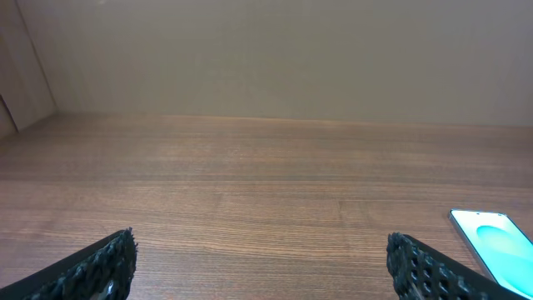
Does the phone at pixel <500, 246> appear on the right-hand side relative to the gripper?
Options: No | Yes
Yes
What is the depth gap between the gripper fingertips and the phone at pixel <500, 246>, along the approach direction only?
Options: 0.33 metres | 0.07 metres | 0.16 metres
0.16 metres
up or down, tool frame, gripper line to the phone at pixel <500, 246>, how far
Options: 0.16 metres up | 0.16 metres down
0.16 metres down
